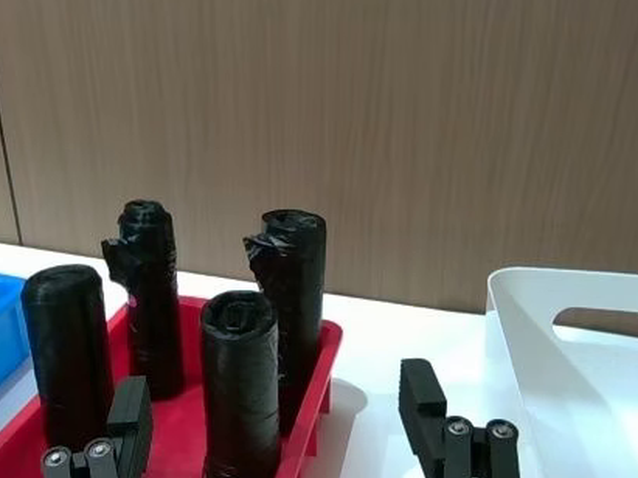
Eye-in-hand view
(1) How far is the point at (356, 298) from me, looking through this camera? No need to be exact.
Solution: 66 centimetres
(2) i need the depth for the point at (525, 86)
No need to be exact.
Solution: 54 centimetres
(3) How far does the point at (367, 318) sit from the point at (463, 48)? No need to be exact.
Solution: 27 centimetres
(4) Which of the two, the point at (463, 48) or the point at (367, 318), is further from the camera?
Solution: the point at (367, 318)
